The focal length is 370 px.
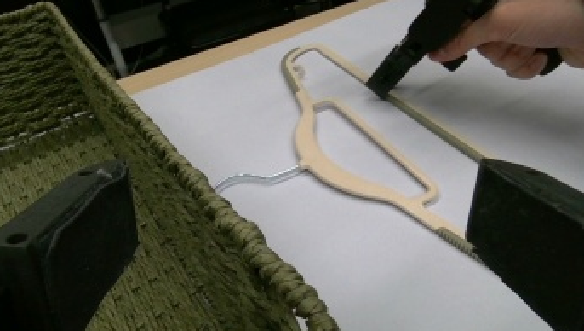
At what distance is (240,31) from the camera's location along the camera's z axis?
1200mm

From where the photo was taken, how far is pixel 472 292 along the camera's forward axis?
0.21 m

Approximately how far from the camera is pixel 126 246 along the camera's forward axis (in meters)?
0.09

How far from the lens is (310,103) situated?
0.37m

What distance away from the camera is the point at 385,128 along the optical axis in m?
0.34

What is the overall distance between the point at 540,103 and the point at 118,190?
392 millimetres

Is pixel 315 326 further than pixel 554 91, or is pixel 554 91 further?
pixel 554 91

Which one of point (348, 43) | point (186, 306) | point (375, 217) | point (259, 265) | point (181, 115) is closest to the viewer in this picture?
point (259, 265)

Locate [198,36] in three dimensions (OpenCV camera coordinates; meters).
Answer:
(-0.293, -0.401, 1.150)

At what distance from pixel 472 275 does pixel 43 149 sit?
37.9 cm

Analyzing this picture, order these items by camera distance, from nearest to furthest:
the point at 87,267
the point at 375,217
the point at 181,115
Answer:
the point at 87,267 → the point at 375,217 → the point at 181,115

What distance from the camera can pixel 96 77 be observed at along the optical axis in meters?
0.21

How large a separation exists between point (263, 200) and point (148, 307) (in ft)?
0.35

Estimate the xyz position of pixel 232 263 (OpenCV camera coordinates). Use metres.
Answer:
(-0.020, 0.033, 0.121)

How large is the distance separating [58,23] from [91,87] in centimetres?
7.9

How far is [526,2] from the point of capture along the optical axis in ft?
0.87

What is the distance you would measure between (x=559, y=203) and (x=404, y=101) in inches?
11.95

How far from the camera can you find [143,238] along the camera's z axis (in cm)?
25.4

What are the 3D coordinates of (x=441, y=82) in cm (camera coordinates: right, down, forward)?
(15.6, -8.6, 39.5)

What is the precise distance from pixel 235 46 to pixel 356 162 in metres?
0.32

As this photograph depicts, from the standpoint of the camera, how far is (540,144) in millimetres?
311

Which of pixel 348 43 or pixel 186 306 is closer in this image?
pixel 186 306

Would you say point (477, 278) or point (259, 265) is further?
point (477, 278)
